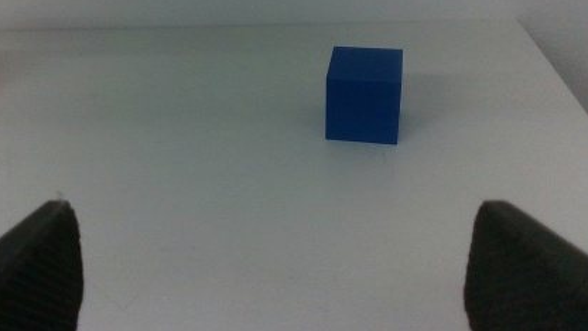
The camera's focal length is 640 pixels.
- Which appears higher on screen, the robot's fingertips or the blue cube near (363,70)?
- The blue cube near (363,70).
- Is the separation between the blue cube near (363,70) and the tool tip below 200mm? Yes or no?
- No.
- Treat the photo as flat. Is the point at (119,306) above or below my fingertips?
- Below.
